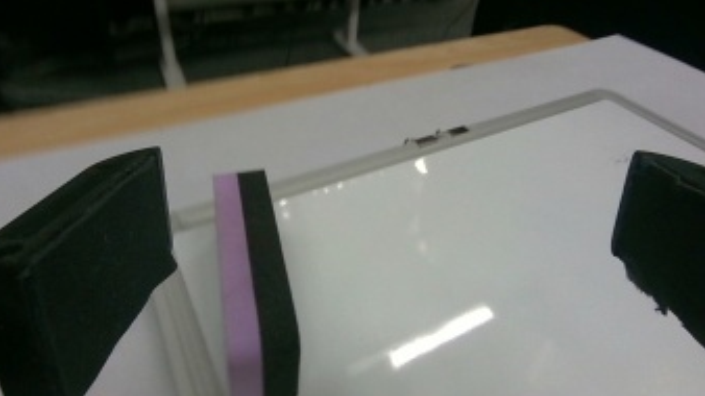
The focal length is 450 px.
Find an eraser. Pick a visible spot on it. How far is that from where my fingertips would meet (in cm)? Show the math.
Where the fingertips would meet: at (387, 178), depth ≈ 11.4 cm
Eraser: at (255, 294), depth ≈ 18.2 cm
Forward = object depth - fingertip depth = 18.2 - 11.4 = 6.8 cm
Right of the fingertips ≈ -4.7 cm
Down from the fingertips ≈ 5.2 cm
Distance = √(forward² + right² + down²) = √(6.8² + (-4.7)² + 5.2²) = 9.8 cm
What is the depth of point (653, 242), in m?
0.08
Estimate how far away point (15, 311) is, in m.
0.06
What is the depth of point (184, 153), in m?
0.35
